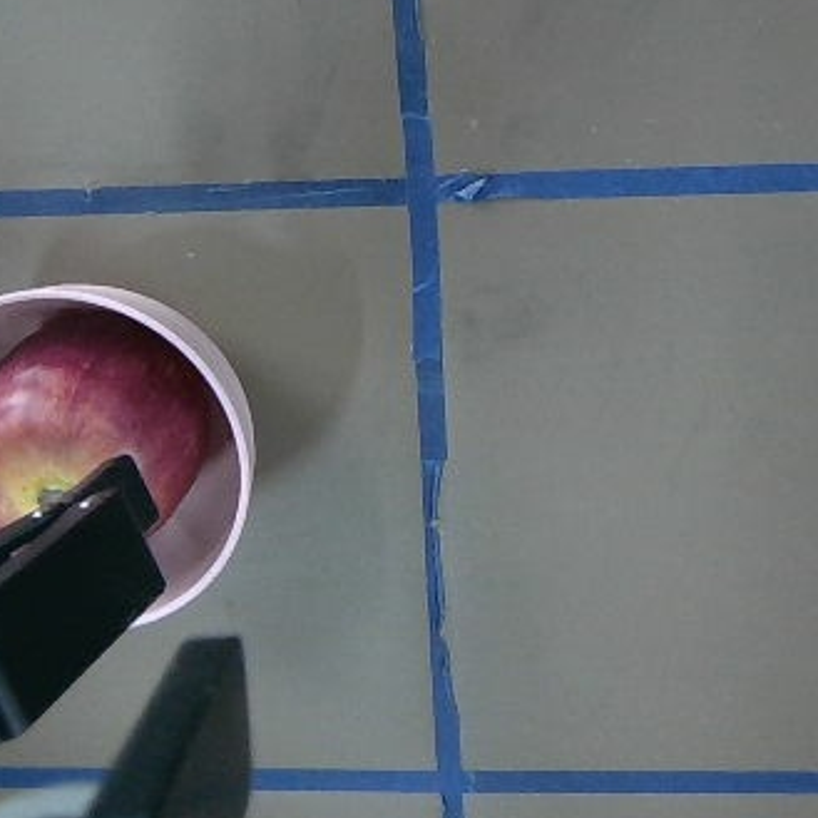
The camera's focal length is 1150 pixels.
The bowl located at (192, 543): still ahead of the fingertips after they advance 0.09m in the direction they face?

Yes

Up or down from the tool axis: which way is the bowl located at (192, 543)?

Down

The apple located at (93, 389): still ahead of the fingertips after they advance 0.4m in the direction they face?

No

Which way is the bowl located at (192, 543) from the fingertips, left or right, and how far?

12.1cm left

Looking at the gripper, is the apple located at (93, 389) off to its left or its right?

Left

